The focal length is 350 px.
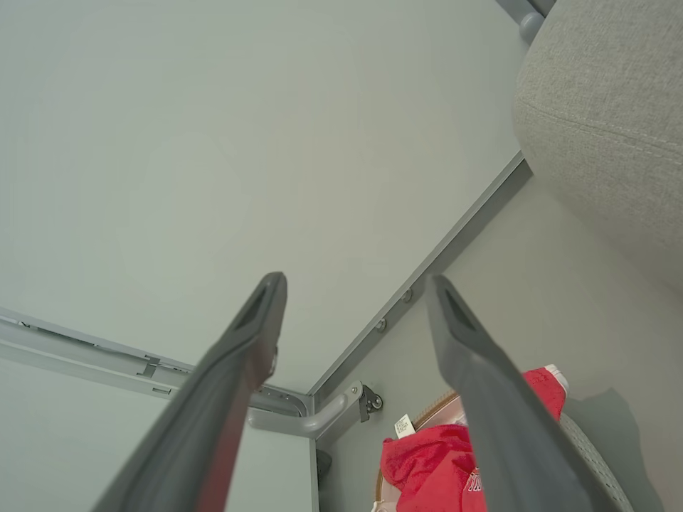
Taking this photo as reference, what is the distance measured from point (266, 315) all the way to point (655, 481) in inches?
19.46

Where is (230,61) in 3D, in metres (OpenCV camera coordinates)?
(-0.161, -0.284, 0.503)

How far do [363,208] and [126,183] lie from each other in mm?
411

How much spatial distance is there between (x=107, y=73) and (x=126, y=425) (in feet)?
1.966

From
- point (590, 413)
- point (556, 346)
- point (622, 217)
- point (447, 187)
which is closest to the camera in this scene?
point (622, 217)

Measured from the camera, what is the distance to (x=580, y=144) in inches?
9.79

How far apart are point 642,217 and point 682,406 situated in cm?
28.9

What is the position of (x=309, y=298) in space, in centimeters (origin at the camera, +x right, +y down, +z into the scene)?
(-6.8, 9.4, 76.6)

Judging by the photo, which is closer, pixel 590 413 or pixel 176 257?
pixel 590 413

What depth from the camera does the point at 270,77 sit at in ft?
1.711

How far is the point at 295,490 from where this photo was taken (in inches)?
28.38

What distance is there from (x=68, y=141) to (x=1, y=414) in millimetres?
457

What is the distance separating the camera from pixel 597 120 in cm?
22.8

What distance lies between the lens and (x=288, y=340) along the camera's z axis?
2.737 ft

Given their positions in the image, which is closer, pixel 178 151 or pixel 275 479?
pixel 178 151

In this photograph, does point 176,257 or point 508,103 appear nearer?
point 508,103

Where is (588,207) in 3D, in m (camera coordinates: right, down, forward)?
(0.206, -0.041, 0.285)

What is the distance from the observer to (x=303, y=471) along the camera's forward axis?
0.760m

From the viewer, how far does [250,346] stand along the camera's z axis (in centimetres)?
8.3

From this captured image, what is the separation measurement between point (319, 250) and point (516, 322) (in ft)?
1.243

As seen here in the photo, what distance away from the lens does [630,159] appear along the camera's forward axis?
0.687 ft

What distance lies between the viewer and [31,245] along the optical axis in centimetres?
60.8

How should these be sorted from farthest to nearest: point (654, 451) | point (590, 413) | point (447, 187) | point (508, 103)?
point (447, 187)
point (508, 103)
point (590, 413)
point (654, 451)
